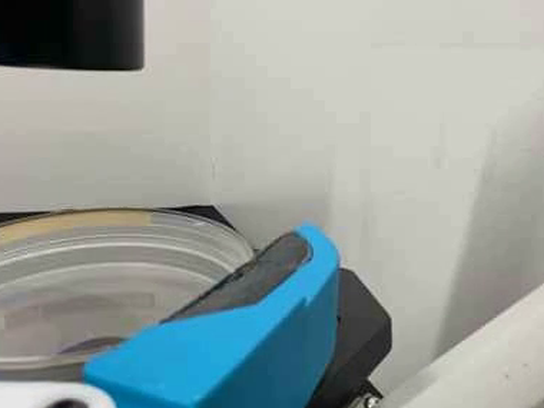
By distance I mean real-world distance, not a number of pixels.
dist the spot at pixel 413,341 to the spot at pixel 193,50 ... 683mm
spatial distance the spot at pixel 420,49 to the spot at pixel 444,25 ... 32mm
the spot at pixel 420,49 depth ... 428mm
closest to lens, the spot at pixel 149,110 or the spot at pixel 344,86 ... The spot at pixel 344,86
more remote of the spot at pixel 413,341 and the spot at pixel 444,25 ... The spot at pixel 413,341
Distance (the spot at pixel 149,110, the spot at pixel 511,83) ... 753mm
